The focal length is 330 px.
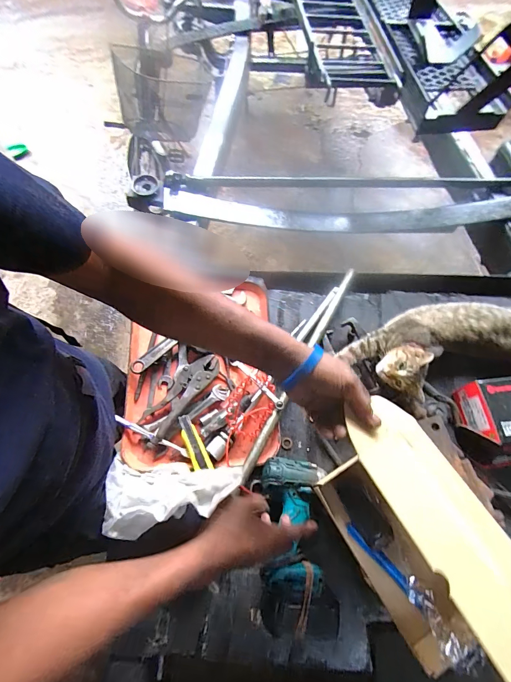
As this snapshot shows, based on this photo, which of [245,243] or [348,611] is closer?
[348,611]

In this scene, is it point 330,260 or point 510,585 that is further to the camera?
point 330,260

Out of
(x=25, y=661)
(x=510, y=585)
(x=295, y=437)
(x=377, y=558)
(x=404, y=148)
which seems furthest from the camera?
(x=404, y=148)

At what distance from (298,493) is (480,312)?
0.543 meters

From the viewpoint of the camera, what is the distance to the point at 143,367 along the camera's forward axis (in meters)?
0.650

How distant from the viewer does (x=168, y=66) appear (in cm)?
114.8

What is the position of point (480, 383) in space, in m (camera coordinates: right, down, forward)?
(0.446, 0.085, 0.651)

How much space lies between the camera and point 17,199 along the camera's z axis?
0.255 m

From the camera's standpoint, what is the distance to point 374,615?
544mm

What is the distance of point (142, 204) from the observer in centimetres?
87.1

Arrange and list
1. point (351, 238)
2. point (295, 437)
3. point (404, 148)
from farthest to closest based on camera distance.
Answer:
point (404, 148) → point (351, 238) → point (295, 437)

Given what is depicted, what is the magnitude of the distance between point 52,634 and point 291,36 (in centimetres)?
256.2

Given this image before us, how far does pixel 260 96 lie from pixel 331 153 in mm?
727

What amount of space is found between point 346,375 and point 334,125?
85.69 inches

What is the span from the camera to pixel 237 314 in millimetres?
377

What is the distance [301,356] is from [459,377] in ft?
1.776

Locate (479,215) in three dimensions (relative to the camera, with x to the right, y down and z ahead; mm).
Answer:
(627, -349, 919)

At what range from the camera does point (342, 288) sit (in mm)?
766

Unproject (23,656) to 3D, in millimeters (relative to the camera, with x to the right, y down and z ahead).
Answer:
(-201, 273, 285)

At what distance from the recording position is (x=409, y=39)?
0.907 m

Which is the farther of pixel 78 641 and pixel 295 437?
pixel 295 437

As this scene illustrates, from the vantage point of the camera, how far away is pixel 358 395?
37.9 centimetres

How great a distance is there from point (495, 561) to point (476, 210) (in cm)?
87.6
